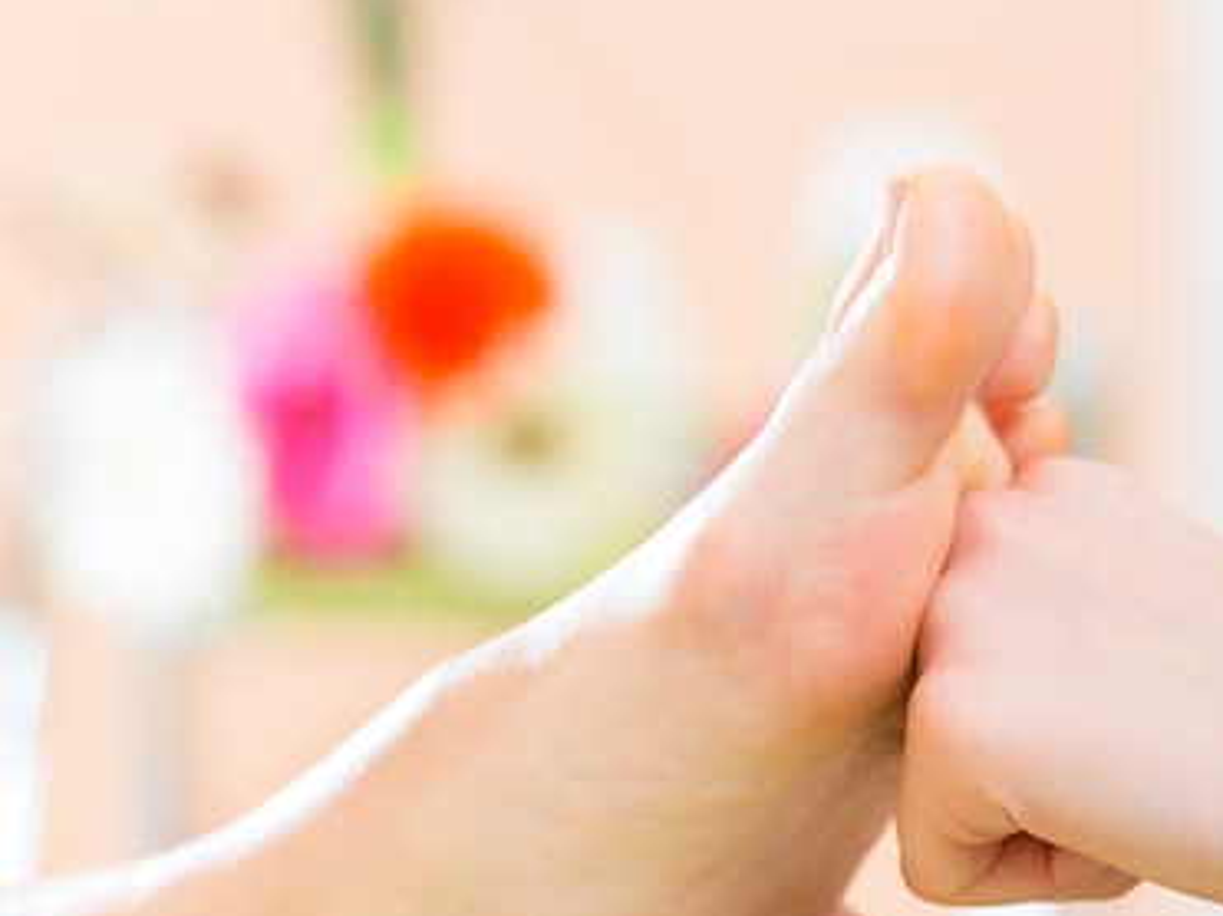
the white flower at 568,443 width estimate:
0.3 ft
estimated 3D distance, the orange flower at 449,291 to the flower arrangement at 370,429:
0.2 ft
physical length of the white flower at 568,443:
0.5 ft
